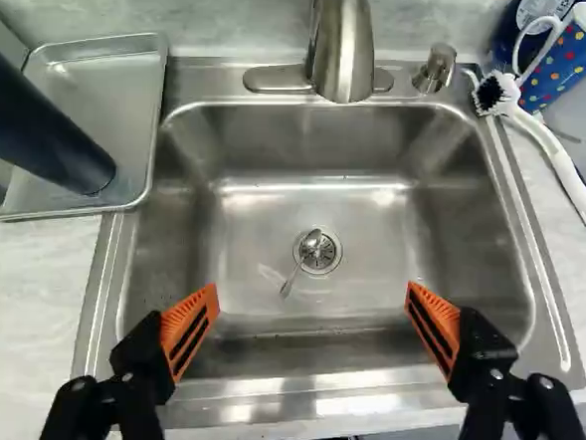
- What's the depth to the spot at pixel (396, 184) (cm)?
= 58.6
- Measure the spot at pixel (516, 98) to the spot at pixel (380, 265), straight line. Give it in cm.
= 37.0
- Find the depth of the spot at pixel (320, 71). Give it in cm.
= 19.5
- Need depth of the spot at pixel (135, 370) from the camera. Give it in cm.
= 10.6
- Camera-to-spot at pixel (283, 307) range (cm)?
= 49.1
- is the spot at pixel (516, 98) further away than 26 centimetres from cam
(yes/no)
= Yes
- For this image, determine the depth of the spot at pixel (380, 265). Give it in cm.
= 51.7
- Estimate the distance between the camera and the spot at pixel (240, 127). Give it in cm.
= 45.6
